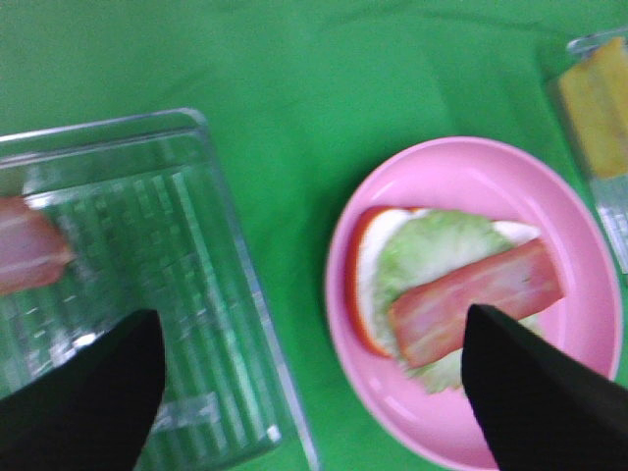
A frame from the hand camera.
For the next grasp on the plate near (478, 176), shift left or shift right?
Going by the photo, right.
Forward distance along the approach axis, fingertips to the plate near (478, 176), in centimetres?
I'd say 22.0 centimetres.
